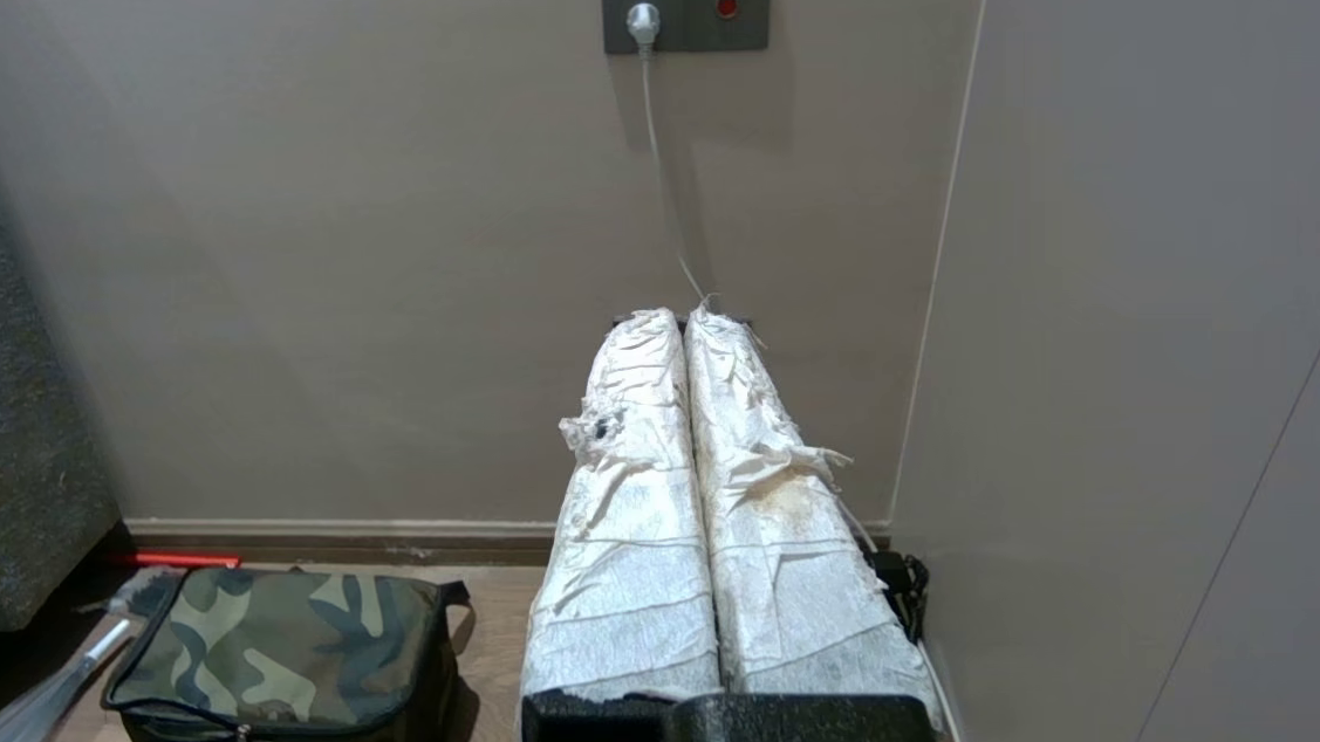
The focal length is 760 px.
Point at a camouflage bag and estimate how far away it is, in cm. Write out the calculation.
Location: (292, 663)
Edges: (122, 664), (456, 664)
Size in pixels = 456 - 122 = 334 px
Actual size ≈ 34.5 cm
Distance = focal length · actual size / size in pixels = 760 · 34.5 / 334 = 78.5 cm
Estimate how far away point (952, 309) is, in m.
0.88
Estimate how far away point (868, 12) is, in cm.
79.1
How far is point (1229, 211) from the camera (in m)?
0.46
